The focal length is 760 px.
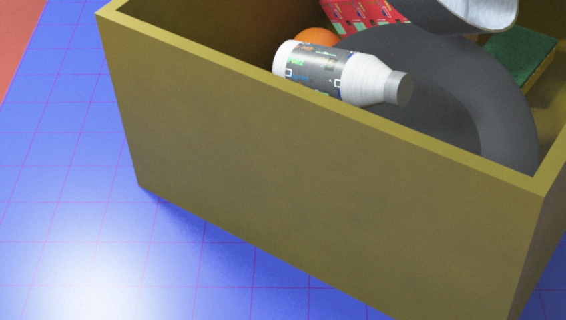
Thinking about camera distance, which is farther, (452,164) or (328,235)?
(328,235)

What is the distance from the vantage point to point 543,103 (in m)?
0.88

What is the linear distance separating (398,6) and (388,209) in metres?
0.20

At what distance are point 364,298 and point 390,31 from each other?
0.27m

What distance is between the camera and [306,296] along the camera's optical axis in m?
0.71

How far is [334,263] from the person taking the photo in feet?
2.26

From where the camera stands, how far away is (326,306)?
0.70 meters

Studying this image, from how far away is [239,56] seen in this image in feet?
2.84

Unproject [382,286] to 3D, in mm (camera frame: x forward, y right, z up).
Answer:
(666, 87, -110)

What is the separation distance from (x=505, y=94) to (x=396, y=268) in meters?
0.24

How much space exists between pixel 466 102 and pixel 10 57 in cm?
186.4

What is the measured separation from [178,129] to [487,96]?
1.032 feet

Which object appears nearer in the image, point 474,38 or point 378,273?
point 378,273

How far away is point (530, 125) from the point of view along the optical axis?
2.504 ft

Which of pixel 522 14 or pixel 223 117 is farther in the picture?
pixel 522 14

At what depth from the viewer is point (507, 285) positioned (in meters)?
0.57

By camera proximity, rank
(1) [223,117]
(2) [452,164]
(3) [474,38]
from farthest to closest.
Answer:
(3) [474,38] > (1) [223,117] > (2) [452,164]

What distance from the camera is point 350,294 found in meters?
0.70

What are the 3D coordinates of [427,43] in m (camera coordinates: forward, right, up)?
(0.778, 0.147, 0.118)

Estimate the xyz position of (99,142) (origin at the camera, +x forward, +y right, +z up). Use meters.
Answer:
(0.865, -0.207, 0.020)

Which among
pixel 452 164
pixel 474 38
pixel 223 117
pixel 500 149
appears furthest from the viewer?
pixel 474 38

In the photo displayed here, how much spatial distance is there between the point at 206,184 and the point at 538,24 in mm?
515

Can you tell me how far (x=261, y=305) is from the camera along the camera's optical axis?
2.310ft
